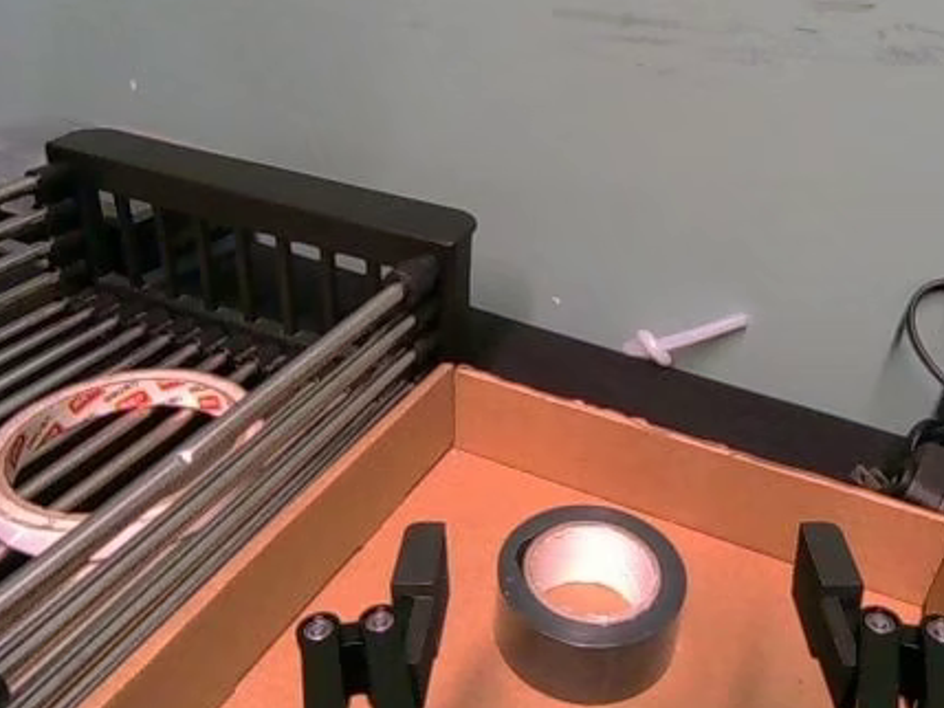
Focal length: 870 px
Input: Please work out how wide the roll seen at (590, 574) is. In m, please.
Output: 0.055 meters.
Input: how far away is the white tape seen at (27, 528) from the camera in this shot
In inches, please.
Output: 10.9 inches.
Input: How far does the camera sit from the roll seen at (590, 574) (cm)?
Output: 29.8 centimeters.
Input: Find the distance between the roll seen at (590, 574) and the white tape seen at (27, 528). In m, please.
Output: 0.184 meters.
